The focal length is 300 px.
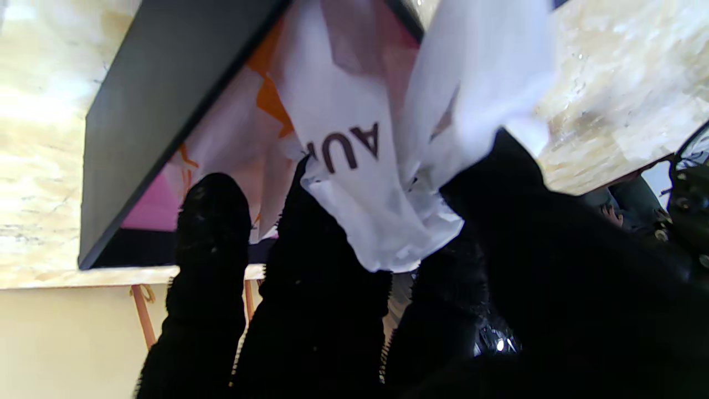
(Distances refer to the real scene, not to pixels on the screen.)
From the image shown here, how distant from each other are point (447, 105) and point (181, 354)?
99 millimetres

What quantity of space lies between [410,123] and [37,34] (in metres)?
0.137

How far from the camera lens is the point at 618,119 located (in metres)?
0.363

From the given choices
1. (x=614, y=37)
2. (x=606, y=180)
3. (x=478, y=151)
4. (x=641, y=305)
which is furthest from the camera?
(x=606, y=180)

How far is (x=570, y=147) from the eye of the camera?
39.5 centimetres

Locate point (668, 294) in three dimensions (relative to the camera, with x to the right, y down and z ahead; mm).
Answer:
(48, 14, 44)

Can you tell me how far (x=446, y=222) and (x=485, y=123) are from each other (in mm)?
28

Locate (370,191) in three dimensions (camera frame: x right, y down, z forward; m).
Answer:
(0.008, -0.002, 0.082)

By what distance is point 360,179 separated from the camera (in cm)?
8.1

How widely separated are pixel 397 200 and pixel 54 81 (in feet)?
0.489

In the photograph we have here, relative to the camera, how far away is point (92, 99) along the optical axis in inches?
5.33

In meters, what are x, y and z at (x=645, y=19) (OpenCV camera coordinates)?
(0.214, -0.125, 0.207)

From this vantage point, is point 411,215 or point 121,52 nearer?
point 411,215

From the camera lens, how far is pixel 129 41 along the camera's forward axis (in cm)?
11.2

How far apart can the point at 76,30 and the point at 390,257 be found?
5.47 inches

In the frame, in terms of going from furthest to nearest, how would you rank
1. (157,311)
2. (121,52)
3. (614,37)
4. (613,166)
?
(613,166) > (157,311) > (614,37) > (121,52)

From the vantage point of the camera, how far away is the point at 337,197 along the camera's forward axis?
8.6 centimetres

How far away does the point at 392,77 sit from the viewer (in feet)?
0.242

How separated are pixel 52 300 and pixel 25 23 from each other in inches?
11.48

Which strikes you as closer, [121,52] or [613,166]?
[121,52]

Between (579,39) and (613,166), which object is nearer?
(579,39)

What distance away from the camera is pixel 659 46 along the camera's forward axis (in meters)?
0.244

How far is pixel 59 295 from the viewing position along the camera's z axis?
29.0cm
